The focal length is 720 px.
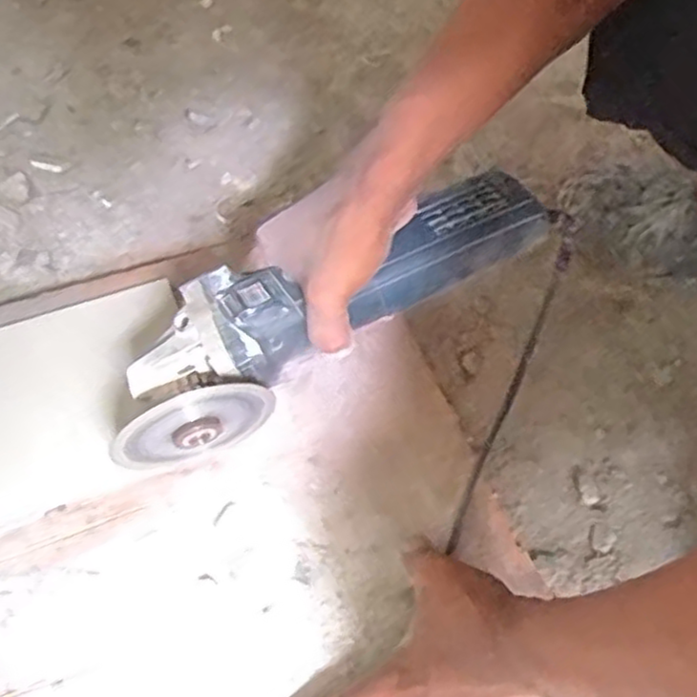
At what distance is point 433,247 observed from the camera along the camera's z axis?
44.5 centimetres

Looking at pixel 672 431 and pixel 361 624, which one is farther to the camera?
pixel 672 431

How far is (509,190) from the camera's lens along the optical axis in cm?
45.5

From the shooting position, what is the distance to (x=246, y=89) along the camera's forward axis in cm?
74.8

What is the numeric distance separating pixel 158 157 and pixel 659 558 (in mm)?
549

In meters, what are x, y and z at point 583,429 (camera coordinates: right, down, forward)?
(0.175, 0.060, 0.537)

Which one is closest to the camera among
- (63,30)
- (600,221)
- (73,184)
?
(600,221)

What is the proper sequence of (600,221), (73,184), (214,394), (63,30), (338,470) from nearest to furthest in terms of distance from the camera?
(214,394)
(338,470)
(600,221)
(73,184)
(63,30)

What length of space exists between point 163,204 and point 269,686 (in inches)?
16.46

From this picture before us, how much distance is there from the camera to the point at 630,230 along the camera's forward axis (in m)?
0.590

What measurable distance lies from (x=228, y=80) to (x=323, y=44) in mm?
122

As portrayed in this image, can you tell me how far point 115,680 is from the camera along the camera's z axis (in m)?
0.429

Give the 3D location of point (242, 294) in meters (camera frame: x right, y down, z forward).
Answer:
(-0.065, -0.033, 0.438)

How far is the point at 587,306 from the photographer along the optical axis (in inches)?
23.54

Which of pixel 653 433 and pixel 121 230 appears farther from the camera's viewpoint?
pixel 121 230

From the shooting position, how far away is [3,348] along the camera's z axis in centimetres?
53.0

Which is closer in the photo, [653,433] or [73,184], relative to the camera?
[653,433]

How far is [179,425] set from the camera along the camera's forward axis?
427mm

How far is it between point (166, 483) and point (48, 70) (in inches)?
19.44

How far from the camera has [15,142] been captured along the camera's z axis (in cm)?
70.2

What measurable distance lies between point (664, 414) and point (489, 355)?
13.7cm

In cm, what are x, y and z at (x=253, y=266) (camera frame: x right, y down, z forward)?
(-6.2, -5.3, 46.8)

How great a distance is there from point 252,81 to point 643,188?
405mm
